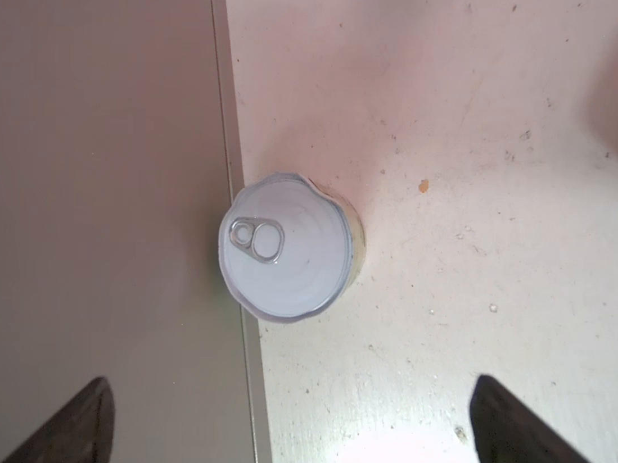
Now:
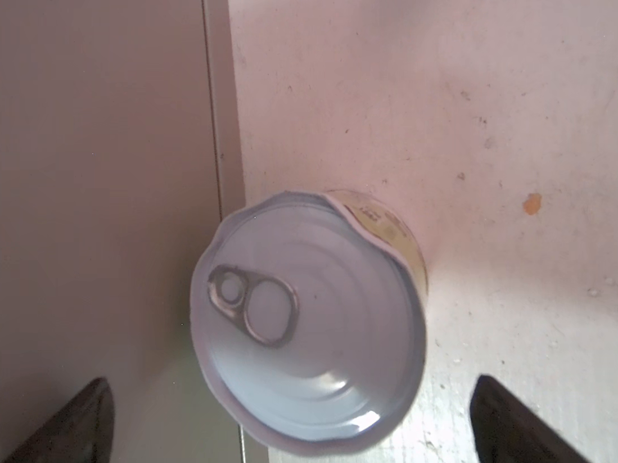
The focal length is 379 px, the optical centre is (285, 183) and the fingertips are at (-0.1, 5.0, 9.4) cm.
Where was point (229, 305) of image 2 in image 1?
[242, 241]
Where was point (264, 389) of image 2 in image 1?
[263, 287]
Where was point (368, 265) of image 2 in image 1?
[322, 210]
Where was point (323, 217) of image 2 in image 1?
[298, 186]
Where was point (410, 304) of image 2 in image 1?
[345, 230]
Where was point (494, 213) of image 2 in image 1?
[402, 193]
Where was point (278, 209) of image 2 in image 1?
[271, 184]
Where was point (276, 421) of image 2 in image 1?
[270, 307]
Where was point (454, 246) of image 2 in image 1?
[380, 215]
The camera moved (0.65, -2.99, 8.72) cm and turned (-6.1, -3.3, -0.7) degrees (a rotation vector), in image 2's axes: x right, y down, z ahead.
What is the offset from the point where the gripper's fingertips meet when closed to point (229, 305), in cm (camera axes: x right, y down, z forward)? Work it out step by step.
In image 1: (242, 241)
Lens distortion: small
Corrected for the turn = (242, 241) rotated by (6.1, 3.3, 0.7) degrees = (264, 200)
Shift in y = 200 − 305 = -105 px
Pixels from centre = 200 − 183 = 17 px
Depth = (focal length × move down − pixels from centre × move ahead) / shift = (379 × (-2.99) − 17 × 8.72) / (-105) = (-1133.21 − 148.24) / (-105) = -1281.45 / (-105) = 12.2 cm
Right of the camera ≈ -1.8 cm
Down from the camera ≈ 3.7 cm
From the fingertips = (right, down, depth) − fingertips = (-1.8, 3.7, 12.2) − (-0.1, 5.0, 9.4) = (-1.7, -1.3, 2.8) cm
Between the fingers? no
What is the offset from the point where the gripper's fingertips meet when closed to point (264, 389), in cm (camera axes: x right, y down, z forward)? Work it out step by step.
In image 1: (263, 287)
Lens distortion: small
Corrected for the turn = (263, 287) rotated by (6.1, 3.3, 0.7) degrees = (284, 244)
Shift in y = 244 − 389 = -145 px
Pixels from centre = 244 − 183 = 61 px
Depth = (focal length × move down − pixels from centre × move ahead) / shift = (379 × (-2.99) − 61 × 8.72) / (-145) = (-1133.21 − 531.92) / (-145) = -1665.13 / (-145) = 11.5 cm
Right of the camera ≈ -0.6 cm
Down from the camera ≈ 5.9 cm
From the fingertips = (right, down, depth) − fingertips = (-0.6, 5.9, 11.5) − (-0.1, 5.0, 9.4) = (-0.5, 0.9, 2.1) cm
Between the fingers? maybe
